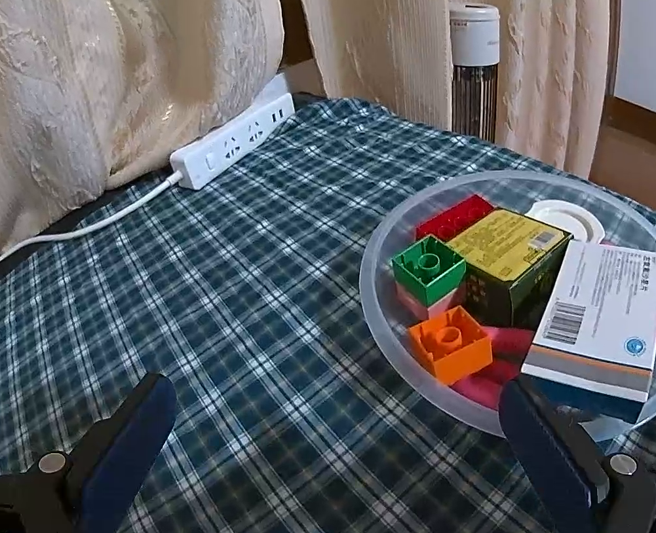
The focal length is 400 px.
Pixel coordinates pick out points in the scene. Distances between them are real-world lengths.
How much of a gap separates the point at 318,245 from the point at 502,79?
0.738 m

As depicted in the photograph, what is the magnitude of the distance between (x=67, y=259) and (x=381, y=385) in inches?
14.07

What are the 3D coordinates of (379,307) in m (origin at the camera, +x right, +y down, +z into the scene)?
(0.028, 0.023, 0.223)

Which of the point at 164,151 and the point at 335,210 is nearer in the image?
the point at 335,210

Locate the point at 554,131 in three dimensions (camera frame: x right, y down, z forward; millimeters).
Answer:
(734, -439, 1112)

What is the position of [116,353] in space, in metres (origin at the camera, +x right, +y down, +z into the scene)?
(-0.160, 0.066, 0.270)

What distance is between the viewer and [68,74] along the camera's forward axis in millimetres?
313

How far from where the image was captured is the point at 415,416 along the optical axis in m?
0.204

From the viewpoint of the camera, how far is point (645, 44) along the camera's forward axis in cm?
151.3

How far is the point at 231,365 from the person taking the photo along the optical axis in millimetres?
248

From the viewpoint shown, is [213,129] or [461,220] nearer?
[461,220]

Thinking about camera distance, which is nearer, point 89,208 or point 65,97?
point 65,97

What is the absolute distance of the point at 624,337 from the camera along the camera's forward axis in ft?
0.491

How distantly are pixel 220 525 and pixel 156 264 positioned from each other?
0.236 m

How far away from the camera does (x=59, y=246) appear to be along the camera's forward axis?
1.315ft

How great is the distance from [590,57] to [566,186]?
1.161 meters

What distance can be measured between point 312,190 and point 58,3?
1.098ft

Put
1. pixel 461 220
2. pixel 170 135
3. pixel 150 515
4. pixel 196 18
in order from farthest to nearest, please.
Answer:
1. pixel 170 135
2. pixel 196 18
3. pixel 461 220
4. pixel 150 515

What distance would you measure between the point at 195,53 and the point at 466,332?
39.2cm

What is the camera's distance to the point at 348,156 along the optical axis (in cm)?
42.4

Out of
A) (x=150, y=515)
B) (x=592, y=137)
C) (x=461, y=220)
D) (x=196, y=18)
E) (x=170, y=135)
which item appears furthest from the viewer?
(x=592, y=137)

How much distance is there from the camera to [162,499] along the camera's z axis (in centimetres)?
18.5

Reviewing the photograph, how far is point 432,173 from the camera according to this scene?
36.7 centimetres
